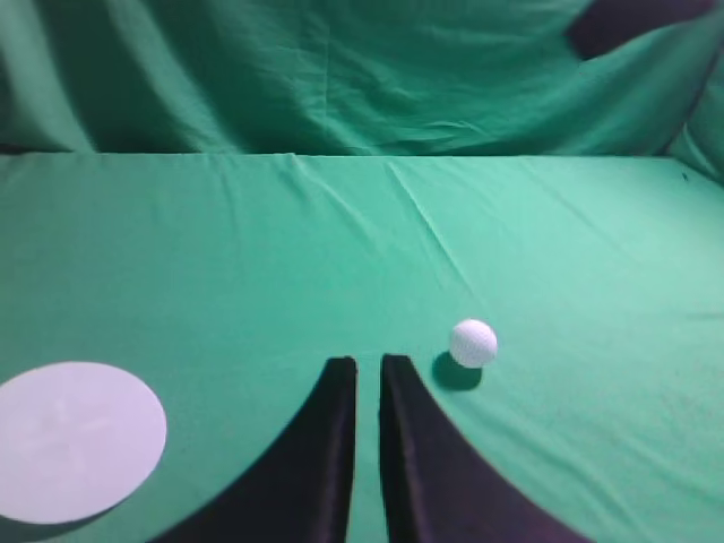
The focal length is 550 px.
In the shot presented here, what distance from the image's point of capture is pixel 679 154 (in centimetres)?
95.0

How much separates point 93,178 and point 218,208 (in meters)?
0.143

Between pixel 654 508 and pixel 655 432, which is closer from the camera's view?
pixel 654 508

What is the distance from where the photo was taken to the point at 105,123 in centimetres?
66.5

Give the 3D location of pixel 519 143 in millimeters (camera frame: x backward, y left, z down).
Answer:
(-885, -250, -175)

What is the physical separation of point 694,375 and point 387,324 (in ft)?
0.933

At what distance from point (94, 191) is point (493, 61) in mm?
546

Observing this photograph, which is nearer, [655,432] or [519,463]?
[519,463]

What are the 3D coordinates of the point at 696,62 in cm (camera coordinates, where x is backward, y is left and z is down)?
(-87.2, -51.9, -29.6)

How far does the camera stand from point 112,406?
0.382 m

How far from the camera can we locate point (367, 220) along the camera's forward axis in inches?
25.07

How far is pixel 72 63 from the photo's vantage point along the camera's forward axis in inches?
24.13

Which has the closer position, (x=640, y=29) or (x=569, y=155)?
(x=640, y=29)

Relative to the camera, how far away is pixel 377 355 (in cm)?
46.9

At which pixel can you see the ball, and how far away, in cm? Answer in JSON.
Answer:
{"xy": [473, 343], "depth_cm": 45.2}

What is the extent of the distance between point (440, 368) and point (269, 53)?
0.435 m

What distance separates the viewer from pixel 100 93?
64.2cm

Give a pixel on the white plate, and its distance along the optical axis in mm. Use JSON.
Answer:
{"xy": [70, 442], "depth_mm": 355}

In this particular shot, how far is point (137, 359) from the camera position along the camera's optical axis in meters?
0.425
